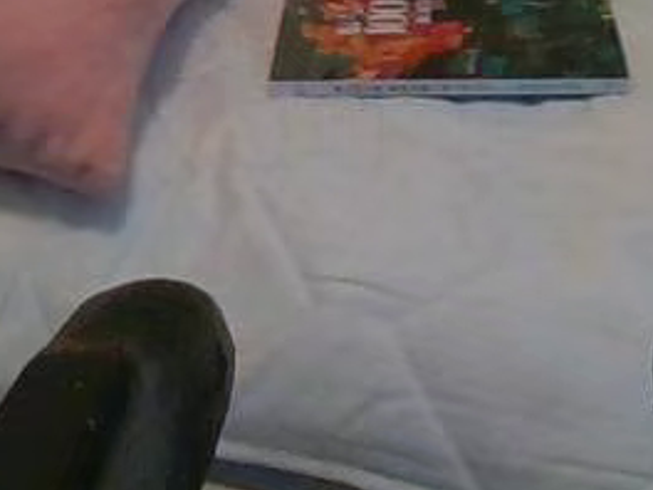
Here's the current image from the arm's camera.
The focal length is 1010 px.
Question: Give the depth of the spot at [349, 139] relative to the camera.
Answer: 51.9 cm

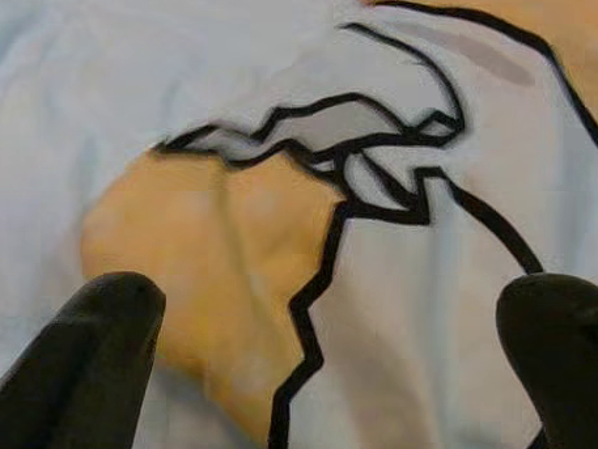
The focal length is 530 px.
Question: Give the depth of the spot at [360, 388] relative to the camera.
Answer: 15.2 cm

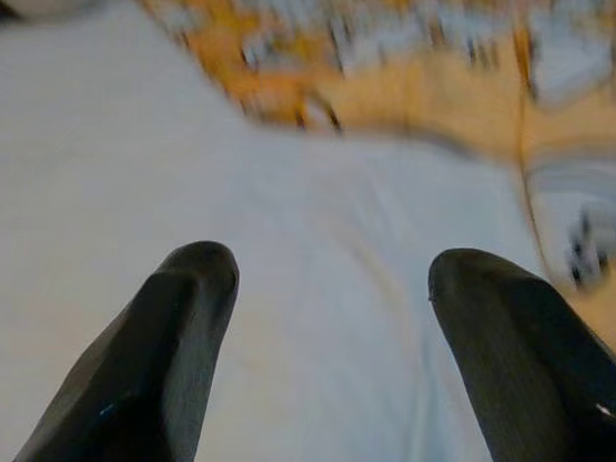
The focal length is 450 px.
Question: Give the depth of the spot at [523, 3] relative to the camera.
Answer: 64.6 cm

